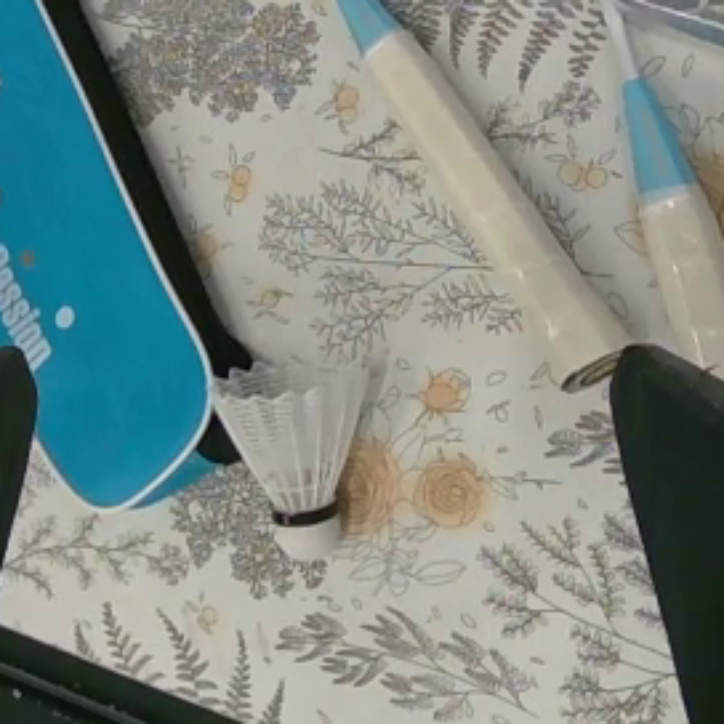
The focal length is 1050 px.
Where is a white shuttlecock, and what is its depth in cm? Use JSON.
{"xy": [291, 416], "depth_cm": 41.3}
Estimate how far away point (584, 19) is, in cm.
40.9
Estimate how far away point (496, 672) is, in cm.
39.1
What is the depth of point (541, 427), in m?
0.396
